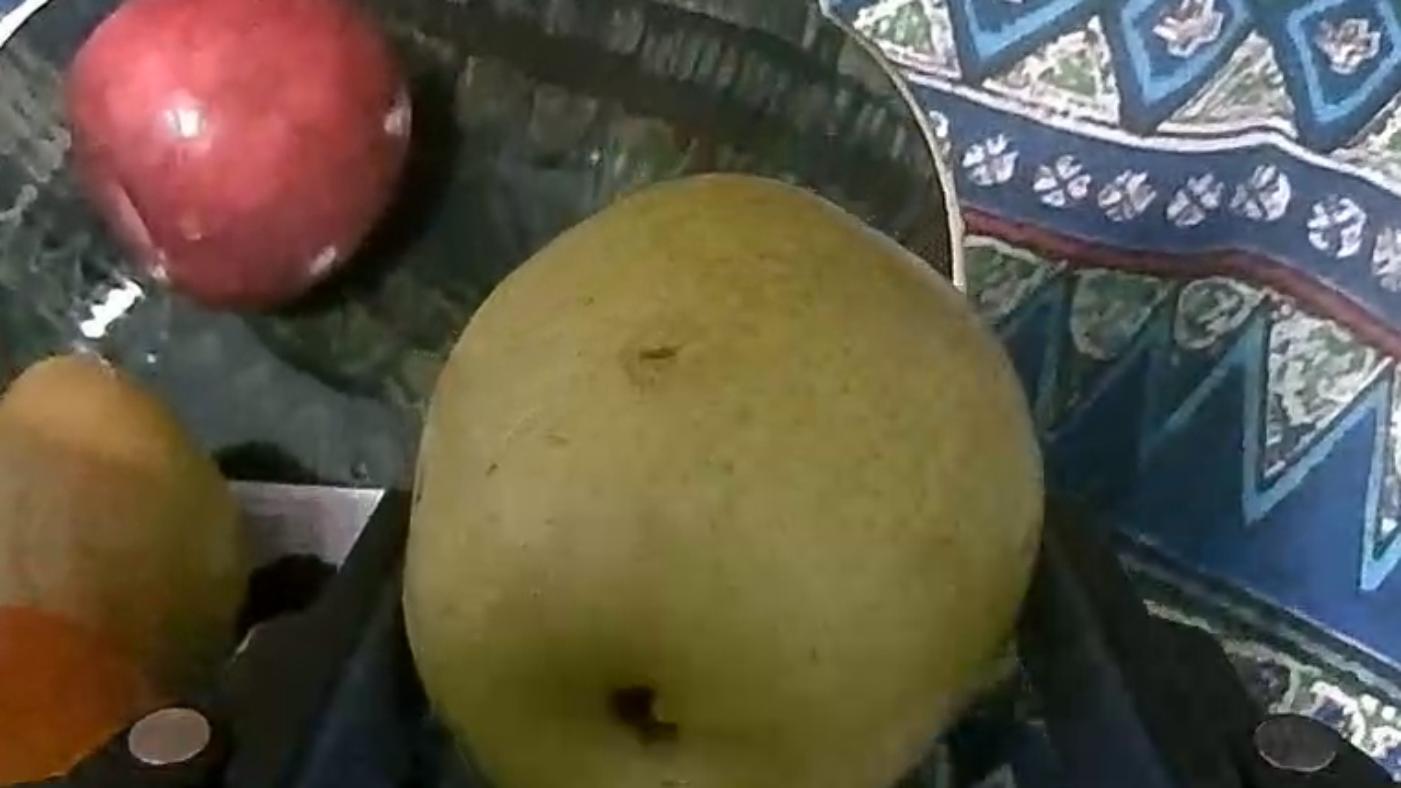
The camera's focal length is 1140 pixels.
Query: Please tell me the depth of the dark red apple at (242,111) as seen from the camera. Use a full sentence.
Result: The distance between the lens and the dark red apple at (242,111) is 19 cm.
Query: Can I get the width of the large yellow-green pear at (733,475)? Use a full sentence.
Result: The span of the large yellow-green pear at (733,475) from edge to edge is 5 cm.
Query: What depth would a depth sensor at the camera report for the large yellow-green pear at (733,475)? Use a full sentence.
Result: The camera depth at the large yellow-green pear at (733,475) is 8 cm.
